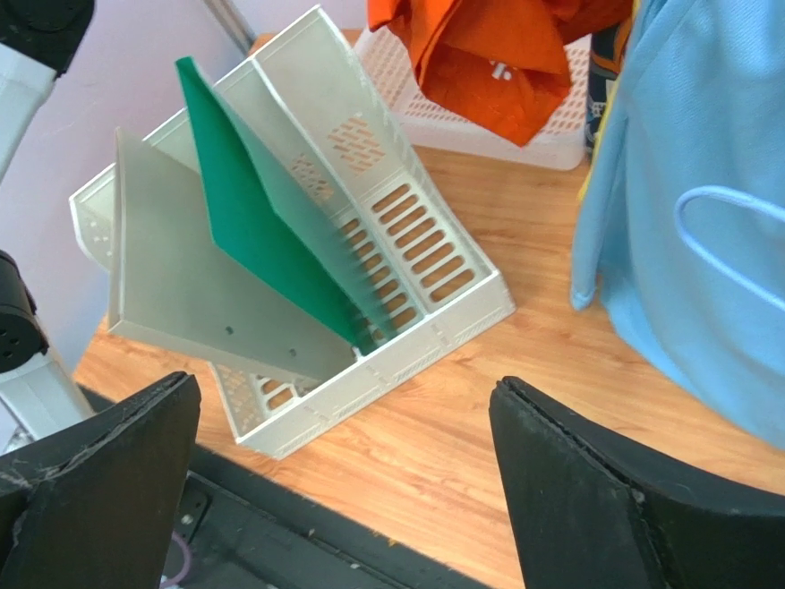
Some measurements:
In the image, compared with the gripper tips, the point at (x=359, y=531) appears lower.
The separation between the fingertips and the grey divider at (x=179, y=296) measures 15.2in.
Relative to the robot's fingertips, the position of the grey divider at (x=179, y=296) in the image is higher.
